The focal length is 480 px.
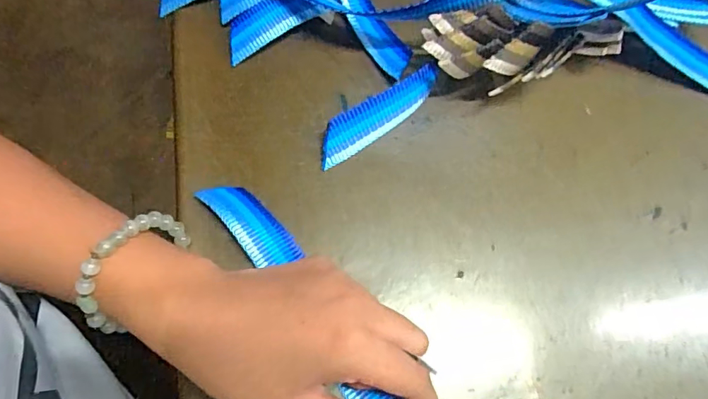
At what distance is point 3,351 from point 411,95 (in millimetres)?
244

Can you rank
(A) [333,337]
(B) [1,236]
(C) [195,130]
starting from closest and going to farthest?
(A) [333,337] → (B) [1,236] → (C) [195,130]

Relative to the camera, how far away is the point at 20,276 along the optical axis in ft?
0.77

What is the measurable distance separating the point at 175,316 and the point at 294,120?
140mm

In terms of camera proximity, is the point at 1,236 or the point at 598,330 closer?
the point at 1,236

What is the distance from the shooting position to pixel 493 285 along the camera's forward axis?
0.894 ft

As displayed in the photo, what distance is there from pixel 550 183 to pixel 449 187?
63mm

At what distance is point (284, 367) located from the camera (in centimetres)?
20.6

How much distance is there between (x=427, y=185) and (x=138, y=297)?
0.17m

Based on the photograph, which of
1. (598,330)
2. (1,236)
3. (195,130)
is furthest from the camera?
(195,130)

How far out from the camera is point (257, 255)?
0.861 feet

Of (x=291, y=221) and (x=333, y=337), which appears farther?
(x=291, y=221)

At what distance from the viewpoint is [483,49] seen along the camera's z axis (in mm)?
269

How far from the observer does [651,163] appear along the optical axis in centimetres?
30.2

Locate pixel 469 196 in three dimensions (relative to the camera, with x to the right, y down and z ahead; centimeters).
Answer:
(6.8, -0.2, 28.4)

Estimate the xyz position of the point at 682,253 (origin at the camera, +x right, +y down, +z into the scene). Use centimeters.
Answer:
(19.4, 3.2, 28.4)

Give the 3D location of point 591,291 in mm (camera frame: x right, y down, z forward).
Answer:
(136, 53, 275)

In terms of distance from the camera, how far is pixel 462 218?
0.28 meters

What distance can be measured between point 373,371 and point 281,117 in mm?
166

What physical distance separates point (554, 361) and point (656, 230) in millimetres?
104

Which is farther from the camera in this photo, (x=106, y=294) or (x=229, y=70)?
(x=229, y=70)

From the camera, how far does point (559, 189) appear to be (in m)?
0.29

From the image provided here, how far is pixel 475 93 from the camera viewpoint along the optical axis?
309 millimetres
